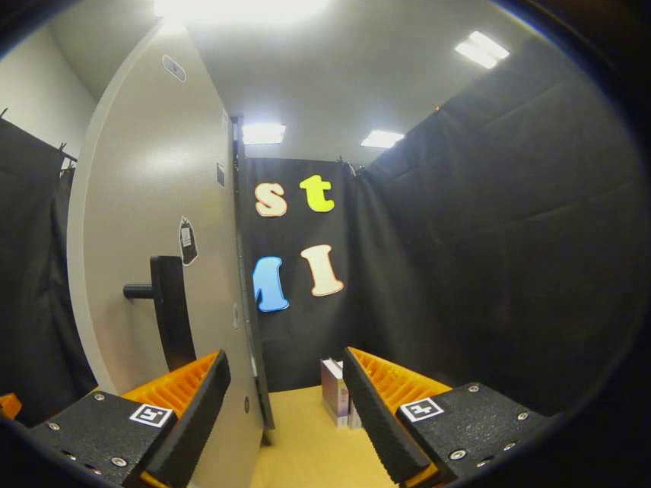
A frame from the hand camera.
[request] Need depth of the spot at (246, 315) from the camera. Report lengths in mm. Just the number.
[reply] 410
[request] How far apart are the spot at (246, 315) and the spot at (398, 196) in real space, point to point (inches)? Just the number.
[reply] 38.8
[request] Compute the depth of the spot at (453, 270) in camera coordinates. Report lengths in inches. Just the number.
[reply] 33.4
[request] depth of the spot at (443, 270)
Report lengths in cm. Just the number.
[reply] 89.2
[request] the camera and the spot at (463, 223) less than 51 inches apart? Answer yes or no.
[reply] Yes
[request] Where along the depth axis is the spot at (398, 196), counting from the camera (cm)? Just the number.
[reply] 114.4
